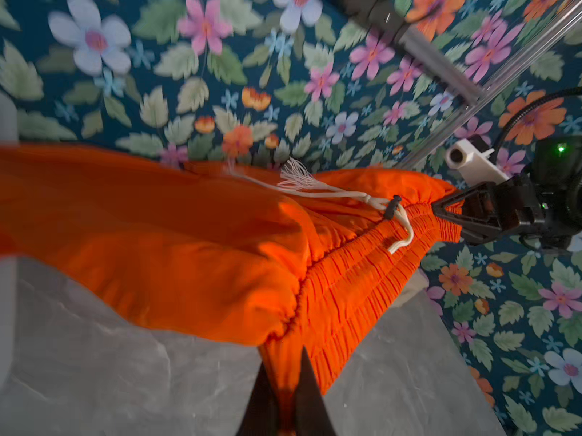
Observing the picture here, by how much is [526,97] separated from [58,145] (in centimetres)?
104.1

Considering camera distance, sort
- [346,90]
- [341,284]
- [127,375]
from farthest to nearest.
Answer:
[346,90]
[127,375]
[341,284]

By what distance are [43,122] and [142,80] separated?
16.8 centimetres

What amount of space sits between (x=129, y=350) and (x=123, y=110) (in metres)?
0.355

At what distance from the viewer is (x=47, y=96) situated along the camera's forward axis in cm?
36.1

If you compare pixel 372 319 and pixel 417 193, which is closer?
pixel 372 319

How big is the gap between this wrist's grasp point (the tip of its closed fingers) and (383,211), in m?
0.212

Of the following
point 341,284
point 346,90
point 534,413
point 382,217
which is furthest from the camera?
point 534,413

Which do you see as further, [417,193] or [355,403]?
[355,403]

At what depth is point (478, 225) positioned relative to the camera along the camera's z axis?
309 millimetres

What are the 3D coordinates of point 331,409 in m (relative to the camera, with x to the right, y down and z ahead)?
(0.068, 0.302, 0.406)

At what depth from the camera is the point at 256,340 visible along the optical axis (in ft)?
0.312

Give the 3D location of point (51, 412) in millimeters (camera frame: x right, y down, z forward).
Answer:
(-254, 194, 253)

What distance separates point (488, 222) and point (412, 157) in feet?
1.932

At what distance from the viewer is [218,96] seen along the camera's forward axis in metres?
0.452

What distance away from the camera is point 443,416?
1.714 ft

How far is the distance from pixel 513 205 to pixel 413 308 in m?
0.449

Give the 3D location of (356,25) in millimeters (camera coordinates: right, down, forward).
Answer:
(115, -319, 435)

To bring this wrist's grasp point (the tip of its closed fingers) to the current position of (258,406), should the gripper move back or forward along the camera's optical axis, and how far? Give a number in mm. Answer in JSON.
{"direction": "back", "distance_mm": 30}

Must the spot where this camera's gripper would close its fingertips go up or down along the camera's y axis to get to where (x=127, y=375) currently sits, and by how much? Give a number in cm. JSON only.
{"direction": "down", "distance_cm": 13.2}

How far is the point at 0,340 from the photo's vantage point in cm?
19.2

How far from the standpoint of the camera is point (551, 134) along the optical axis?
1.951 feet

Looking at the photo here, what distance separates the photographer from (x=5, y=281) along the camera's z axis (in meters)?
0.211

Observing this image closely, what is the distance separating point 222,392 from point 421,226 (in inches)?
13.39

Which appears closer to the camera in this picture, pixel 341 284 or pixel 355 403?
pixel 341 284

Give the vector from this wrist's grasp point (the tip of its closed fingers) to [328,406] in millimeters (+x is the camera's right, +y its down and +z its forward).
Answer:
(64, 244, 312)

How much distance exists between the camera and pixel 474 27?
20.04 inches
